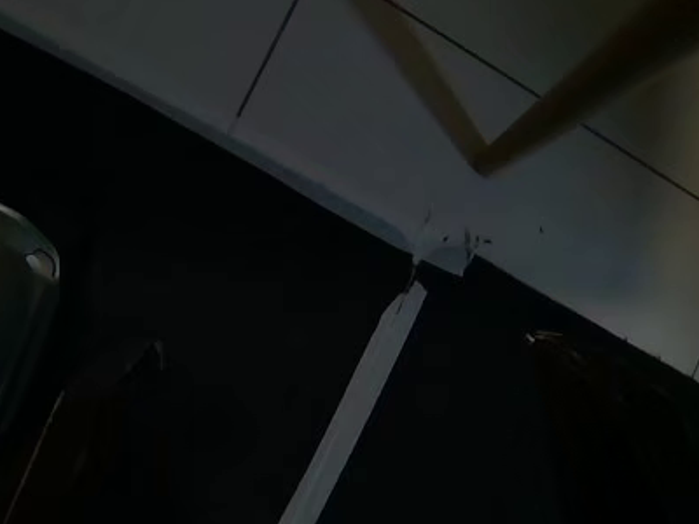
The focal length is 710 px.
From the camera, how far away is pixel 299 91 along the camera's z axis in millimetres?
619

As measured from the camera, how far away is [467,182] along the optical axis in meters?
0.68

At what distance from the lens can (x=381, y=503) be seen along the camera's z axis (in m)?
0.67

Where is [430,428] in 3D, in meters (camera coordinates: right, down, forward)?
(0.075, 0.157, 0.679)

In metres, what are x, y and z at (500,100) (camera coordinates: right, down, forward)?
(0.144, -0.156, 0.689)

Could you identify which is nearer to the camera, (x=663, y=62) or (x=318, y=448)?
(x=663, y=62)

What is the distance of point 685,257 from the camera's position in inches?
30.95

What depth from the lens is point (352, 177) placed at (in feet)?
2.09

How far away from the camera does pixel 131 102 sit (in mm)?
568

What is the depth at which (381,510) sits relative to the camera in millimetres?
667

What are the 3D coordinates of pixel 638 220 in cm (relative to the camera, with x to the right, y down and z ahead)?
(29.8, -4.3, 75.9)

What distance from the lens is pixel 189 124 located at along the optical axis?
586 millimetres

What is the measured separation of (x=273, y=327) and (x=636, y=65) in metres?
0.35

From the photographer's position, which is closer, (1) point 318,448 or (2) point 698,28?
(2) point 698,28

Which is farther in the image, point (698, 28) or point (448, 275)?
point (448, 275)

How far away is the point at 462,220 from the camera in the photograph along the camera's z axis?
0.68m

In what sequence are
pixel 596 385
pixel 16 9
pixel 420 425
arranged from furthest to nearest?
1. pixel 420 425
2. pixel 16 9
3. pixel 596 385

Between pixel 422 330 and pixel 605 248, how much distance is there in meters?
0.22

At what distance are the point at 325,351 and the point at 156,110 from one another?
10.16 inches

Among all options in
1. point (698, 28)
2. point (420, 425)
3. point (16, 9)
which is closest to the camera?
point (698, 28)

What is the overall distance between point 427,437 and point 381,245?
0.19m

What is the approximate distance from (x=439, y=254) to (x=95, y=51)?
1.166ft

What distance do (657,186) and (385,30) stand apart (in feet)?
1.12
